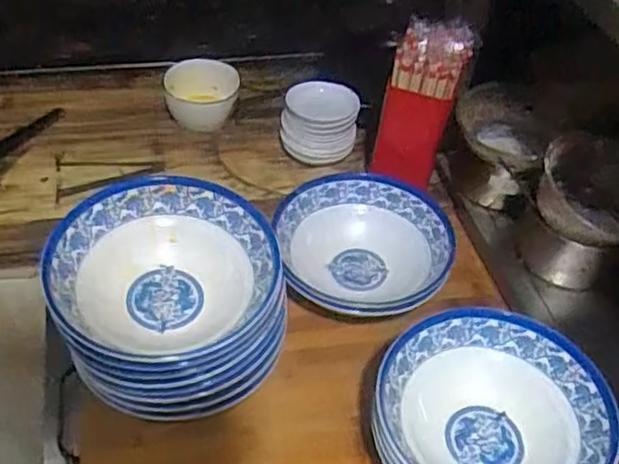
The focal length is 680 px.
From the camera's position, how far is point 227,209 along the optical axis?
24.81 inches

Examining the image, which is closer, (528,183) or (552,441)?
(552,441)

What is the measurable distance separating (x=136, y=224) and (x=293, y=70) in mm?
490

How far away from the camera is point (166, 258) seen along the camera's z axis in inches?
24.85

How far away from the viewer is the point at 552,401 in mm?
606

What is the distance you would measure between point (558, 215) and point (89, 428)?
0.521 meters

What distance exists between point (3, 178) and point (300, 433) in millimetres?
488

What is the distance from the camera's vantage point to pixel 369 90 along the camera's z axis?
1.121 m

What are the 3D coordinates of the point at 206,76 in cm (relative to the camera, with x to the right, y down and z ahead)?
(-14.5, -21.9, 96.0)

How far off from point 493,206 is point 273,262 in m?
0.383

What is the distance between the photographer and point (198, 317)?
60.8 cm

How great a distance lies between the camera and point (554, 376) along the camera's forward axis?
61.2 centimetres

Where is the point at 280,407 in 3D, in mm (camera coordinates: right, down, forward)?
(-29, 172, 660)

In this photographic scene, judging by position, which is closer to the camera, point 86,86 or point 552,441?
point 552,441

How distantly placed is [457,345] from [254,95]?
543 millimetres

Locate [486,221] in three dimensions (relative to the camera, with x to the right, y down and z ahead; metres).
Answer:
(0.228, -0.013, 0.874)

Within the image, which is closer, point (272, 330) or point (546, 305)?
point (272, 330)

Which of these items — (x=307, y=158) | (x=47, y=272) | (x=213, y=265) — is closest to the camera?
(x=47, y=272)

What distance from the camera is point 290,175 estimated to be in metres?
0.887

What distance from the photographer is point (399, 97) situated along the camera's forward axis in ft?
2.478

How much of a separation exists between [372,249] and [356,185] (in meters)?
0.079

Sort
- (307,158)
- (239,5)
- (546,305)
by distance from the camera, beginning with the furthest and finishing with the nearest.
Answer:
(239,5) → (307,158) → (546,305)

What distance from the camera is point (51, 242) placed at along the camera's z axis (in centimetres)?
57.5
